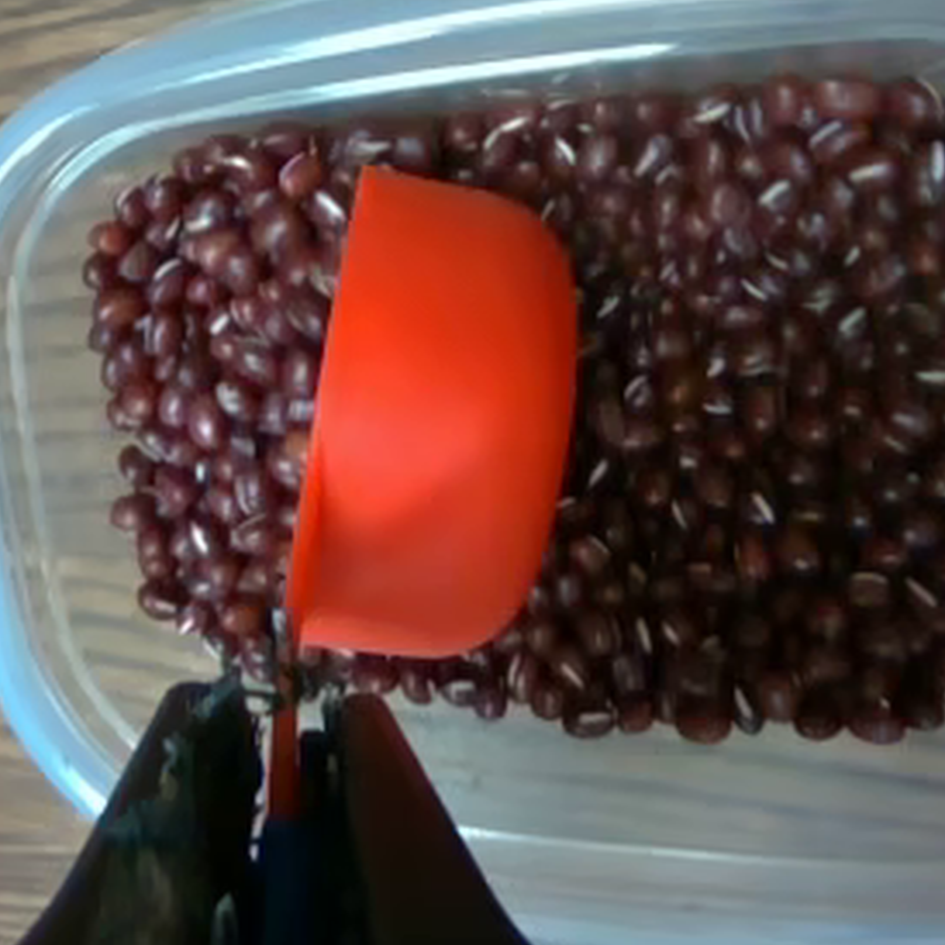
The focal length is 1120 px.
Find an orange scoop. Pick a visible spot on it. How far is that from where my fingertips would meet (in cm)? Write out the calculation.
Where the fingertips would meet: pixel (309, 750), depth ≈ 9.5 cm
Orange scoop: pixel (446, 363), depth ≈ 12.5 cm
Forward = object depth - fingertip depth = 12.5 - 9.5 = 3.0 cm
Right of the fingertips ≈ 1.5 cm
Down from the fingertips ≈ -3.2 cm
Total distance = √(forward² + right² + down²) = √(3.0² + 1.5² + (-3.2)²) = 4.6 cm
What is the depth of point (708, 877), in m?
0.207
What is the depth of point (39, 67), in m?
0.220
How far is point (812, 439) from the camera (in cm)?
15.4
